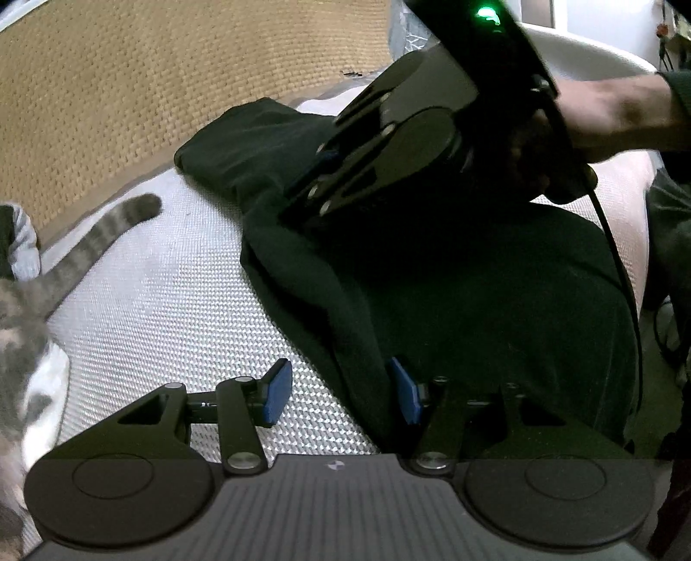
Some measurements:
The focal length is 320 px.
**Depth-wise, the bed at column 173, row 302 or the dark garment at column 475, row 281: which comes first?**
That would be the dark garment.

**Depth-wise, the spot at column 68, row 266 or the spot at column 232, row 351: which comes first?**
That would be the spot at column 232, row 351.

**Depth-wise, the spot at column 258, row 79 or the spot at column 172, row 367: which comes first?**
That would be the spot at column 172, row 367.

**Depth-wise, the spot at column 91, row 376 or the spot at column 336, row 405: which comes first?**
That would be the spot at column 336, row 405.

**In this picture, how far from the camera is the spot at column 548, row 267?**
About 158 mm.

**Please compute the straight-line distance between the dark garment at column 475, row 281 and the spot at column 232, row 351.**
~138 mm

